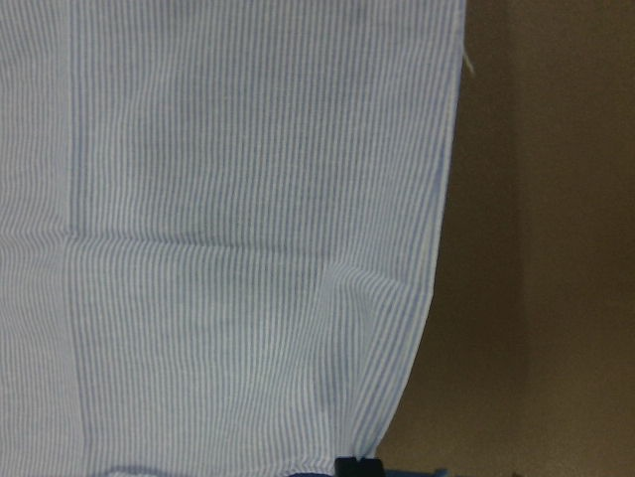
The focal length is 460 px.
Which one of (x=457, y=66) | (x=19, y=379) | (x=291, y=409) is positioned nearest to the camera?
(x=457, y=66)

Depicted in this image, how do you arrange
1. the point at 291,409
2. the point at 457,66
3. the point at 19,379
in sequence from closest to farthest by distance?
the point at 457,66 < the point at 291,409 < the point at 19,379

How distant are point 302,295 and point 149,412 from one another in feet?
0.29

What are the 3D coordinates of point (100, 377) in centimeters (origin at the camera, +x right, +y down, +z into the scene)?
(-9.6, 6.1, 20.1)

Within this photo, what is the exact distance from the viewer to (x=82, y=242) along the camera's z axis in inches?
7.55

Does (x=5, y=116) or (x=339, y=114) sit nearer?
(x=339, y=114)

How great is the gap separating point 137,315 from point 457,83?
0.16m

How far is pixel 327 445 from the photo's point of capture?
18.2 cm

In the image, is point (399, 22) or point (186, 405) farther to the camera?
point (186, 405)

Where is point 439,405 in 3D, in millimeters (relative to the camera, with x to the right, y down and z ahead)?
(48, 67, 182)

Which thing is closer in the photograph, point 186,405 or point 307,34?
point 307,34

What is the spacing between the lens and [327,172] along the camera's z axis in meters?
0.18

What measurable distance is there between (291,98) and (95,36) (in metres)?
0.08

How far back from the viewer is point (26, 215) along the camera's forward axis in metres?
0.20

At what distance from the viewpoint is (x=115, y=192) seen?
19.0 centimetres

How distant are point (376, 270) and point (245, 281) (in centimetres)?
5.4

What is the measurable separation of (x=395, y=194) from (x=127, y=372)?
0.14 m

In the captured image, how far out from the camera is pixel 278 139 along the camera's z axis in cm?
17.8

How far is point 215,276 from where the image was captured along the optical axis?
18.7 cm

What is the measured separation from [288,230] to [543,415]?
122mm

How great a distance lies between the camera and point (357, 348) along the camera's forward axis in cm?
16.7

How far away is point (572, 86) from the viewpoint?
16.2 cm

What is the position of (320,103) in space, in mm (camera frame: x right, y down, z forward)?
(1, -50, 173)
